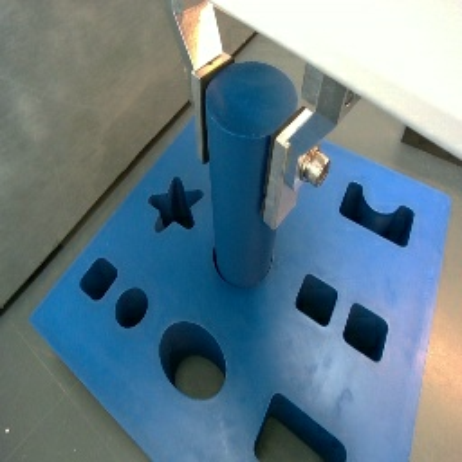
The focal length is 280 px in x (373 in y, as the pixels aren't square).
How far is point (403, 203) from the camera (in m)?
0.22
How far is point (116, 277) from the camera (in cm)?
21.7
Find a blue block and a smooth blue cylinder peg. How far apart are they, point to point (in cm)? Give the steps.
Blue block: pixel (331, 345), depth ≈ 17.2 cm
Smooth blue cylinder peg: pixel (246, 103), depth ≈ 12.3 cm
Gap across the image ≈ 10.9 cm
Depth gap = 17.2 − 12.3 = 4.9 cm
Total distance = √(gap across the image² + depth gap²) = √(10.9² + 4.9²) = 12.0 cm
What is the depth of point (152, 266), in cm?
20.7
